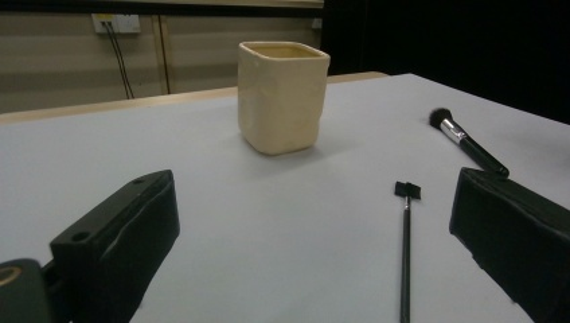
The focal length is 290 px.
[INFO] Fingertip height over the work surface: 10.7 centimetres.
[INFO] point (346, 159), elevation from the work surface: 0.0 centimetres.
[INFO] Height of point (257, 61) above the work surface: 10.5 centimetres.
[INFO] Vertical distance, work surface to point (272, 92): 7.9 centimetres.
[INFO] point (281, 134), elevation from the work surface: 3.0 centimetres.
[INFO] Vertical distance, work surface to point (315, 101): 6.5 centimetres.
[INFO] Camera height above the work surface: 17.2 centimetres.
